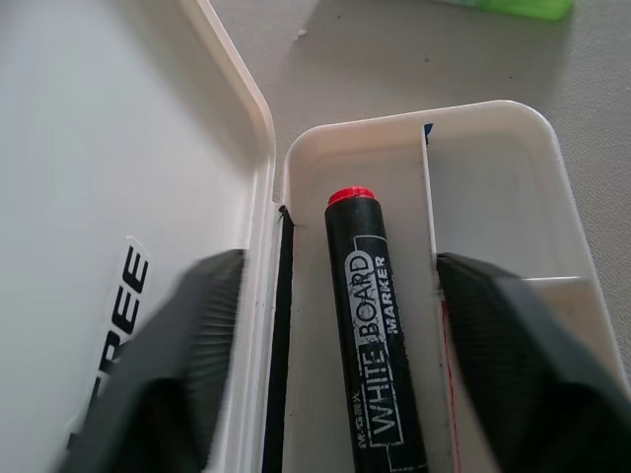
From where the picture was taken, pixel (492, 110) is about 13.2 centimeters away.
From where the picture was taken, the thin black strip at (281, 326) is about 12.3 centimeters away.
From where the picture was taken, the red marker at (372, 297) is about 11.1 centimeters away.
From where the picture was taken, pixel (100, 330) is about 8.2 centimeters away.
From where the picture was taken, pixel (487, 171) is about 13.1 centimeters away.
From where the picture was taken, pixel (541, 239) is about 11.8 centimeters away.
